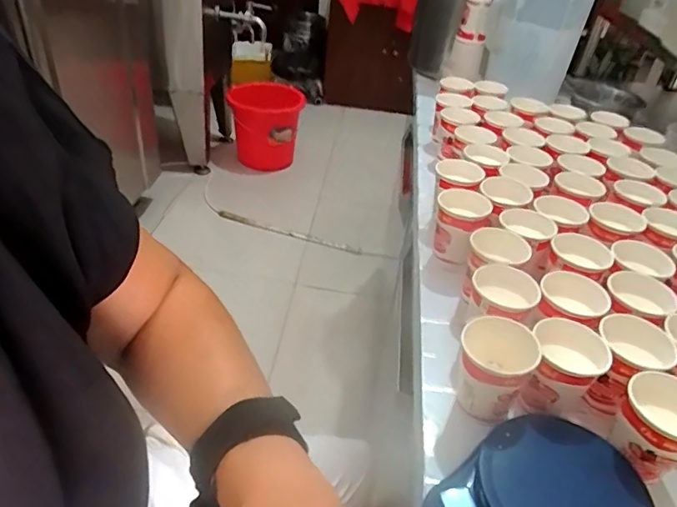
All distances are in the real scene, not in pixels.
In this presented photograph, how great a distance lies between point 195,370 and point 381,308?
1.409 meters

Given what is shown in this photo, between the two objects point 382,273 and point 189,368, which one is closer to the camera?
point 189,368

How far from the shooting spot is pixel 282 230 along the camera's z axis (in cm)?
215.4

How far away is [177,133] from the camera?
2.414 metres

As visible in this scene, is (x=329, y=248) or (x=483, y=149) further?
(x=329, y=248)

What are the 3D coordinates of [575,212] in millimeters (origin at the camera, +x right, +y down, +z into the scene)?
(309, -54, 667)

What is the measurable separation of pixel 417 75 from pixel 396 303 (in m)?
0.727

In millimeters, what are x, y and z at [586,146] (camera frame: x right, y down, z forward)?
(401, -173, 828)

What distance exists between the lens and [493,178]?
0.725 metres

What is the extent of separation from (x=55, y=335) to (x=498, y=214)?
1.817 ft

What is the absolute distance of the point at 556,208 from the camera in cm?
68.2

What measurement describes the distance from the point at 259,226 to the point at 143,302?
1.797 meters

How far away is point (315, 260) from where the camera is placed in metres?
2.020

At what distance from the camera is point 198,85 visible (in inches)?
92.31

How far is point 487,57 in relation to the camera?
1162 mm

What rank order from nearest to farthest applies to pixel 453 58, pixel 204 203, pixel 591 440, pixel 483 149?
pixel 591 440
pixel 483 149
pixel 453 58
pixel 204 203

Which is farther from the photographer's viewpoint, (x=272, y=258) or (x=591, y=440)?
(x=272, y=258)

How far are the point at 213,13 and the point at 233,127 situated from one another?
0.546 meters

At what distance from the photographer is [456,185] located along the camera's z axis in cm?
71.3

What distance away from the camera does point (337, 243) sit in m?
2.100

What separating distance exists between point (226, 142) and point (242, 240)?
83.1 centimetres

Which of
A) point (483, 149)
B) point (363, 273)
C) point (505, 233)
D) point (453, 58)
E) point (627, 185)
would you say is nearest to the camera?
point (505, 233)

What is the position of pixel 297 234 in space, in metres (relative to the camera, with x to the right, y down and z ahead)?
(-0.169, -0.077, 2.100)
